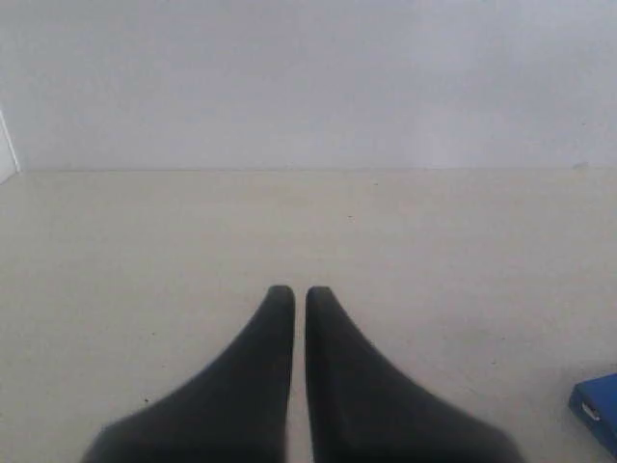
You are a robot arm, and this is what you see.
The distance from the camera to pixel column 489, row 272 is 465 millimeters.
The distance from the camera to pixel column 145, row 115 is 612 millimeters.
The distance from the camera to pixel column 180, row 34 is 561 millimeters.
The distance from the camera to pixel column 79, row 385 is 349 millimeters.
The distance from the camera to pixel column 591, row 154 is 658 millimeters.
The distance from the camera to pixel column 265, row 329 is 90 millimeters.
